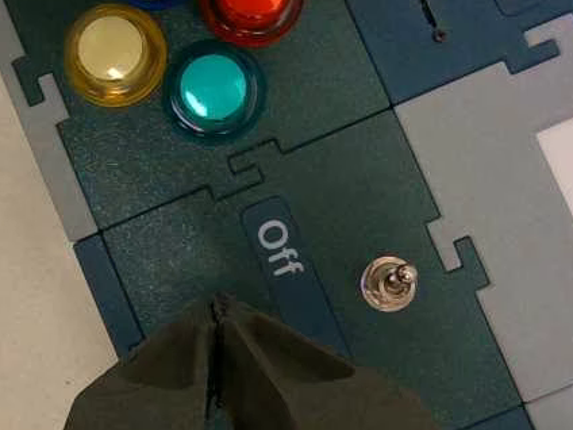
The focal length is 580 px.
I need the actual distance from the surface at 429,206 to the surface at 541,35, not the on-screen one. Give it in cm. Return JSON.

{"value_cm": 6}

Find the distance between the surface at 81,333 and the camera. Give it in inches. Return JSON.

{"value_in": 10}

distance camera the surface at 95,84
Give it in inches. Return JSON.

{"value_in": 7}

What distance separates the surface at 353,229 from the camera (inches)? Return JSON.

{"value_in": 7}

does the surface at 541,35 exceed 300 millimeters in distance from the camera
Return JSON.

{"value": false}

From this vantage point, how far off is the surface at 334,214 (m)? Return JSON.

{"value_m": 0.18}

